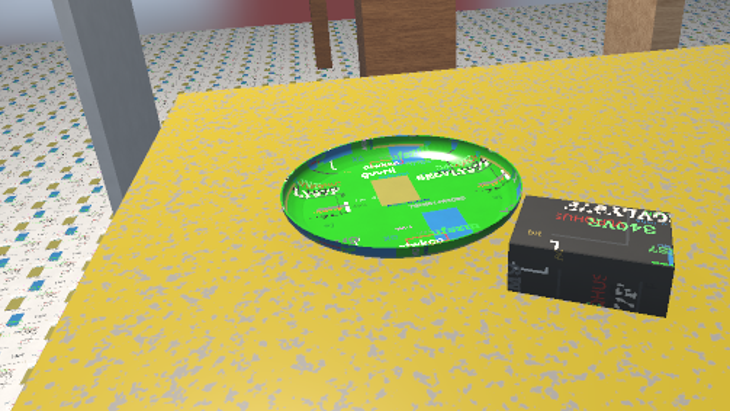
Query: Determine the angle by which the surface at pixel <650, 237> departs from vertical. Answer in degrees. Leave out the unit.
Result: 90
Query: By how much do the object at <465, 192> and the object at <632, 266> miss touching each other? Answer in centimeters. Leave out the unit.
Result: 1
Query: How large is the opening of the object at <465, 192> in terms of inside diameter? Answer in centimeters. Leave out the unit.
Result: 22
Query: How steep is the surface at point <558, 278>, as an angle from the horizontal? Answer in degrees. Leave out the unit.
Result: 90
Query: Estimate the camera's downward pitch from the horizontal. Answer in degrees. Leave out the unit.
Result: 29
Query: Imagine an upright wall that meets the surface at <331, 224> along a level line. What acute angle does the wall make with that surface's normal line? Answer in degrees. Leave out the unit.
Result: 0
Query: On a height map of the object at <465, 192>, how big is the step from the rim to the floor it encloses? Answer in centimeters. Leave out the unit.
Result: 2
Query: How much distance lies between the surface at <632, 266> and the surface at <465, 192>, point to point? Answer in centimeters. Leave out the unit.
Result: 20
